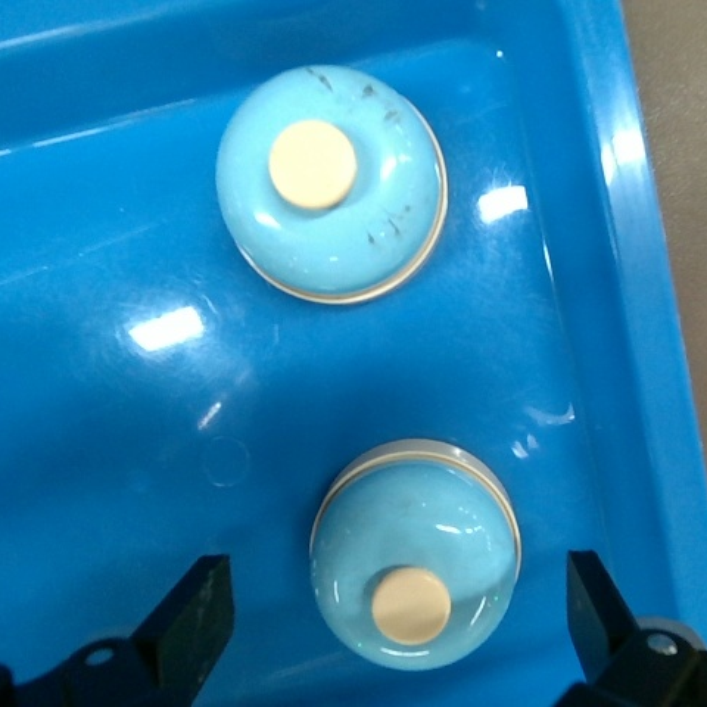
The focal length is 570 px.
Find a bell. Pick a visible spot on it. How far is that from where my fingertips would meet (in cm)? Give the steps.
Where the fingertips would meet: at (398, 563), depth ≈ 16.4 cm
Bell: at (417, 557), depth ≈ 14.8 cm
Ahead = object depth - fingertip depth = 14.8 - 16.4 = -1.6 cm
Right of the fingertips ≈ 0.6 cm
Down from the fingertips ≈ -0.7 cm
Straight-line distance = √(ahead² + right² + down²) = √((-1.6)² + 0.6² + (-0.7)²) = 1.8 cm
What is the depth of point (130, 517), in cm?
18.3
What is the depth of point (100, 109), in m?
0.165
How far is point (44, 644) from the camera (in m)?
0.187
